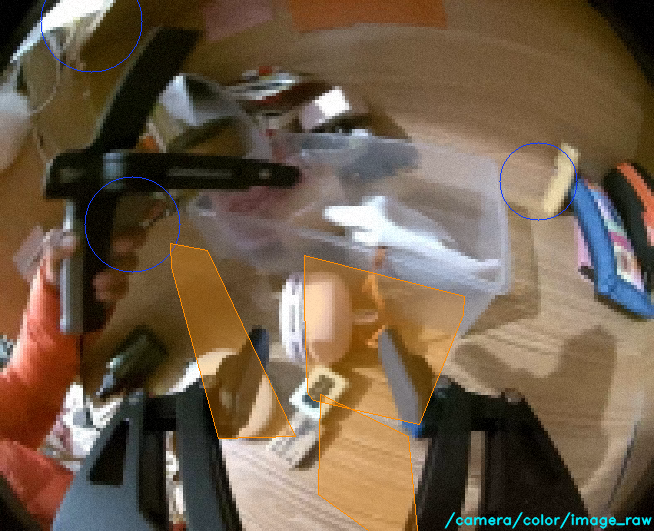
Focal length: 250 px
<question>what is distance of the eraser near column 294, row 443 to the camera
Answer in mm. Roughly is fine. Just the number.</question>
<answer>129</answer>
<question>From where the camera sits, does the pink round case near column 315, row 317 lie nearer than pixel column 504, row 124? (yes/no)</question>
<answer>Yes</answer>
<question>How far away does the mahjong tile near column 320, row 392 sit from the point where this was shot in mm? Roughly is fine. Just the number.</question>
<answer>144</answer>
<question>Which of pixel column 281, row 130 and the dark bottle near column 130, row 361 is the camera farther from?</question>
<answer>pixel column 281, row 130</answer>
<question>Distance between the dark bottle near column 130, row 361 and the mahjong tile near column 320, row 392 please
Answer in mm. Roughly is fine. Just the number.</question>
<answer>160</answer>
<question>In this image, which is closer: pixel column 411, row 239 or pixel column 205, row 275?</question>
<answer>pixel column 411, row 239</answer>
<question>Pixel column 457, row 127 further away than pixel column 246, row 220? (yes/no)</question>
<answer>Yes</answer>
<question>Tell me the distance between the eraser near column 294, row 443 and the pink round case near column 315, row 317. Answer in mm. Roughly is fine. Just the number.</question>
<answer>84</answer>
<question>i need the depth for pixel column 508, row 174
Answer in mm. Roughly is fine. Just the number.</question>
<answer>261</answer>
